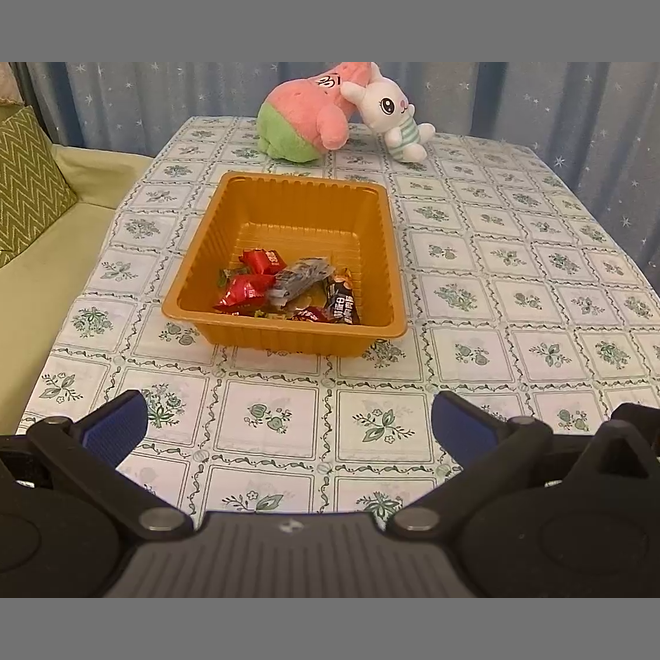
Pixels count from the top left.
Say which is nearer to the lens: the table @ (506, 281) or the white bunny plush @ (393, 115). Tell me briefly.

The table is closer.

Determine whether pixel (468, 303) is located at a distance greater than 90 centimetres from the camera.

no

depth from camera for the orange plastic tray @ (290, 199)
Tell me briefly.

It's roughly 54.5 centimetres from the lens.

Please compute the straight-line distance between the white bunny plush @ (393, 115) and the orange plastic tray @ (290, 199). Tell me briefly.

It comes to 27.2 centimetres.

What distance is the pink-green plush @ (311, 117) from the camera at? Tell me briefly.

Somewhere near 62.2 centimetres.

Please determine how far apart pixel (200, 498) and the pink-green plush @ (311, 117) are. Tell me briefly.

Around 56.3 centimetres.

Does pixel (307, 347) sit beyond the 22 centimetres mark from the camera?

yes

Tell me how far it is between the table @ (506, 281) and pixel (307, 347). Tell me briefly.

Looks like 28.9 centimetres.

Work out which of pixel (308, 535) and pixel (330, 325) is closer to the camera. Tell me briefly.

It looks like pixel (308, 535) is nearer.

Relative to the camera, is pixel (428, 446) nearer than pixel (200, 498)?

no

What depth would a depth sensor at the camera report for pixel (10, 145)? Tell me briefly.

Roughly 89.7 centimetres.

